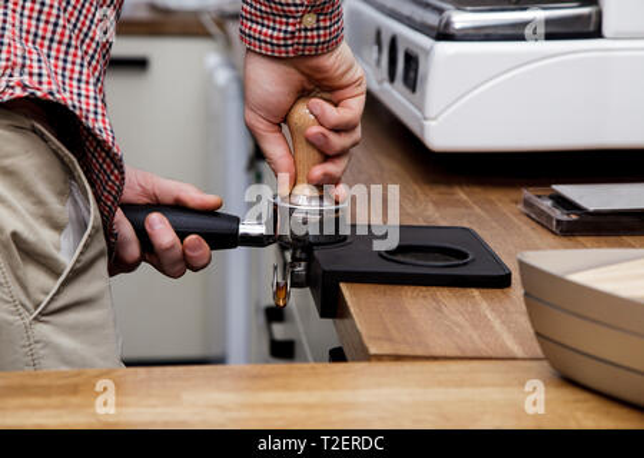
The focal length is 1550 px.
5.8m: is the white cabinet near 178,153 farther than that from the camera? True or false?
false
If I'm looking through this camera, how far away is pixel 89,57? Measure in m.
1.2m
Give the depth of the black portafilter handle near 186,225 relative to the camera. Measure in m.
1.3m
distance from camera to the black tamping mat? Measure in m.
1.2m
distance from camera to the wooden tamper handle near 304,150? Measure in m.
1.3m
